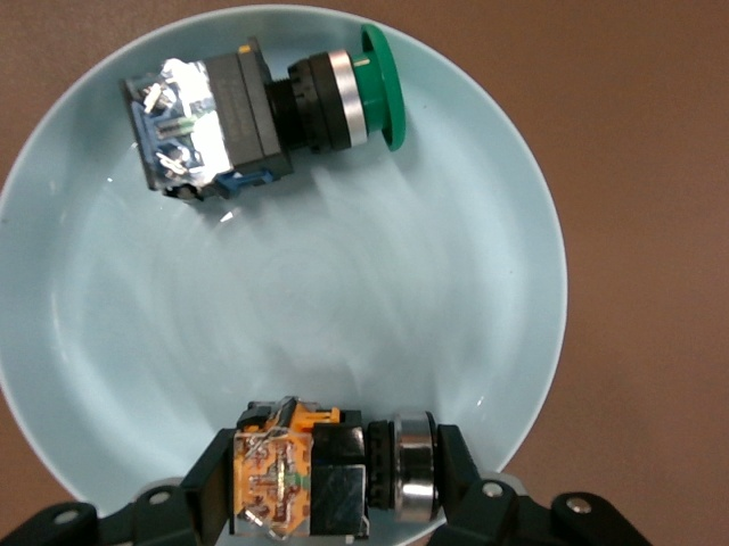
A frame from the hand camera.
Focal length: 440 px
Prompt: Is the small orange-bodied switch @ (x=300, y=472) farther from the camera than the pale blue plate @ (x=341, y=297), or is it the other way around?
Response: The pale blue plate is further.

